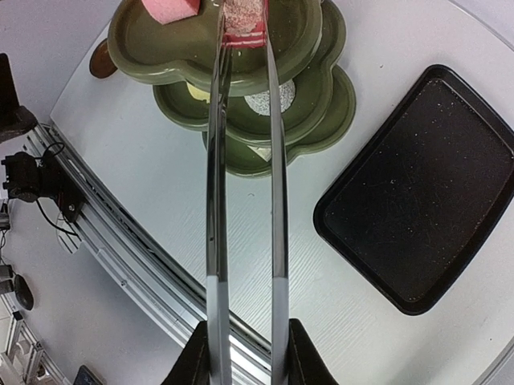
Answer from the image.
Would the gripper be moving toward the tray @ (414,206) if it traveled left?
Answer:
no
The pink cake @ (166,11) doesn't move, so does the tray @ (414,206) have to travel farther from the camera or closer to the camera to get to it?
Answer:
closer
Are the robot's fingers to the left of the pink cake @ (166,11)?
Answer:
no
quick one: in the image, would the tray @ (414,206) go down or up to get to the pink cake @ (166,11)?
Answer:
up
